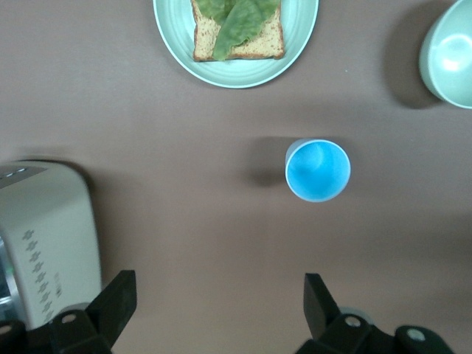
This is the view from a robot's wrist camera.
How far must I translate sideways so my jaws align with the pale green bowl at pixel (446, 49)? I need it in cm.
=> About 28.1 cm to the right, I think.
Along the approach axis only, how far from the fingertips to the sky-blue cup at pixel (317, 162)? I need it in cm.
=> 26.7 cm more.
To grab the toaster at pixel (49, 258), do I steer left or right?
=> Left, that's it.
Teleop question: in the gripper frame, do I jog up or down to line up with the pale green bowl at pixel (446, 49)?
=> Move up.
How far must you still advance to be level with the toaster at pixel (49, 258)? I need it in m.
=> About 0.163 m.
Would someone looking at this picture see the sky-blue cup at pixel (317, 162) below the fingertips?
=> No.
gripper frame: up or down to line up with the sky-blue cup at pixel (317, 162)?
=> It's up in the gripper's frame.
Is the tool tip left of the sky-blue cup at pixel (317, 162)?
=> Yes
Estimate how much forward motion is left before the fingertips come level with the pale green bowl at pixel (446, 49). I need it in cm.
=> I'd say 22.5 cm.
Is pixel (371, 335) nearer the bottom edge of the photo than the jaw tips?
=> Yes.
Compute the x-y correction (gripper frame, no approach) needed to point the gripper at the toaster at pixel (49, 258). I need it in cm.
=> The gripper should go 21.0 cm to the left and 4.4 cm down.
